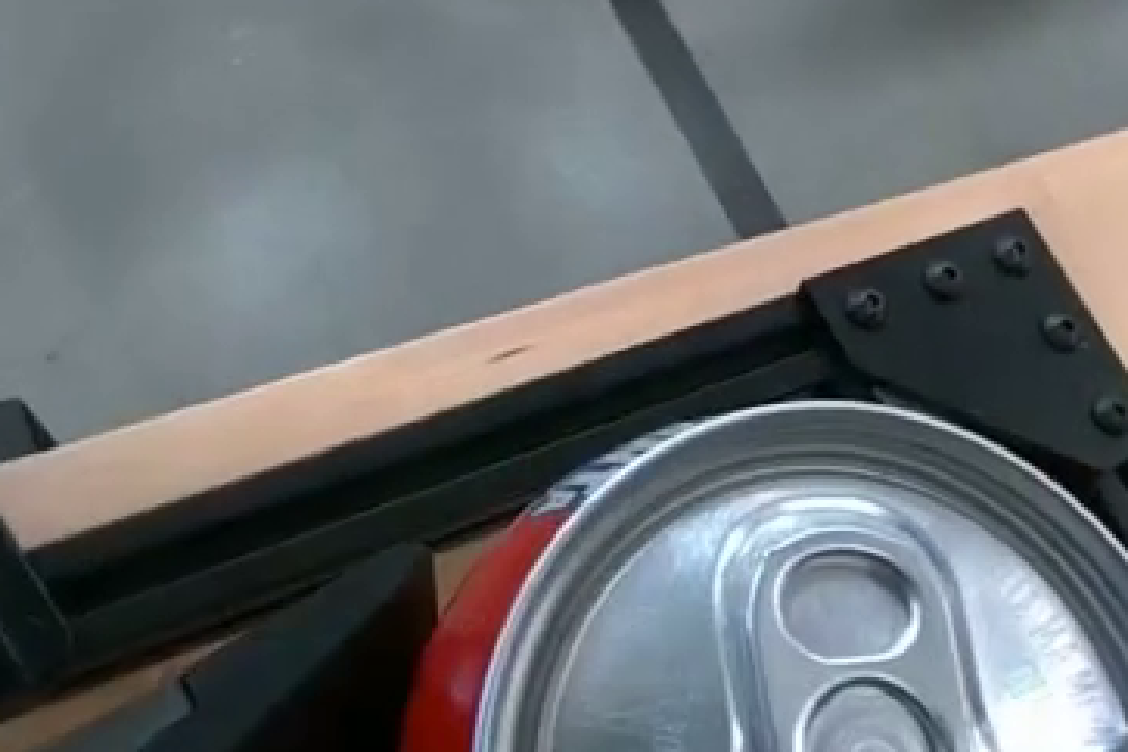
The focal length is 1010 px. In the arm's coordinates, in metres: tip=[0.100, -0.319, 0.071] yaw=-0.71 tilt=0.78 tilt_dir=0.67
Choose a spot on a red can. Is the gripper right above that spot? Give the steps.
Red can: at (812, 697)
Where the gripper would land: (771, 588)
Error right in the picture ≈ -0.008 m, ignoring height (the point only appears right of the landing spot because of the viewpoint)
Error up in the picture ≈ -0.016 m
Picture right, in the arm's axes = (cos(yaw), sin(yaw)) = (cos(-0.71), sin(-0.71)) = (0.758, -0.652)
Picture up, in the arm's axes = (-sin(yaw), cos(yaw)) = (0.652, 0.758)
Move = error right × picture right + error up × picture up = -0.008 × (0.758, -0.652) + (-0.016) × (0.652, 0.758) = (-0.016, -0.007) m
Goal = tip + move = (0.100, -0.319) + (-0.016, -0.007) = (0.084, -0.326) m
Distance to move = √((-0.016)² + (-0.007)²) = 0.017 m
Lined up (within 0.02 m)? 0.017 < 0.02, so yes
